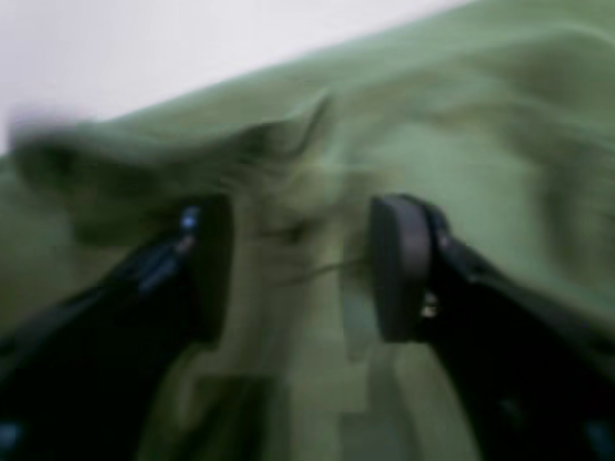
- How far is the spot at pixel (x=209, y=53) from the spot at pixel (x=188, y=70) in cm?
- around 1.1 centimetres
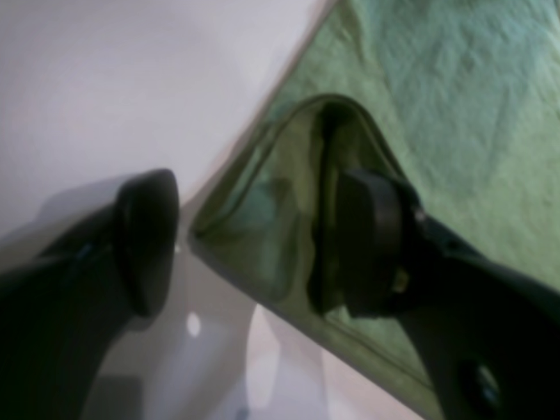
- How far is the spot at pixel (x=50, y=301) from the spot at pixel (x=503, y=219) in cm?
- around 24.3 centimetres
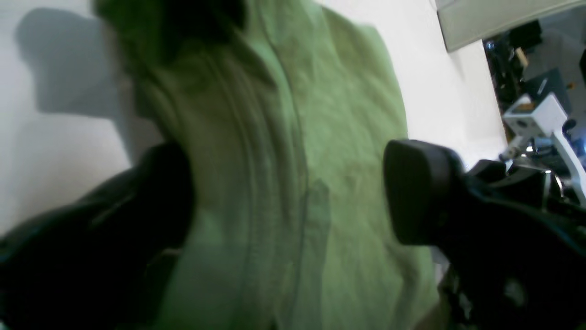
- How far is the spot at pixel (x=14, y=119) from the spot at pixel (x=62, y=67) in cm?
- around 2.0 centimetres
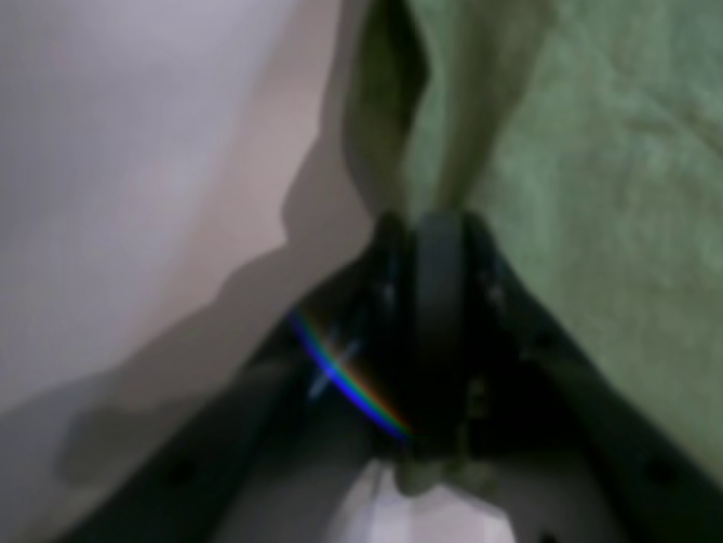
- How far is the spot at pixel (x=402, y=105) from the spot at pixel (x=623, y=358) in cm?
- around 7.5 centimetres
